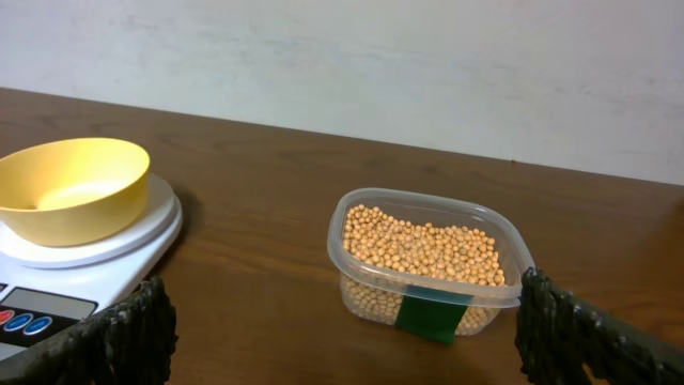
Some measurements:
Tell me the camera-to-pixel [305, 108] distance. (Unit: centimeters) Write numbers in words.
fifty-nine centimetres
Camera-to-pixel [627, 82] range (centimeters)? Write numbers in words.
fifty-two centimetres
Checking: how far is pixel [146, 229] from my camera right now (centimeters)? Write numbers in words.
thirty centimetres
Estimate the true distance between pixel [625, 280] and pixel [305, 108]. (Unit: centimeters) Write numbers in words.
forty-nine centimetres
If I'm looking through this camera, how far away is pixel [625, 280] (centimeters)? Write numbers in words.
thirty-six centimetres
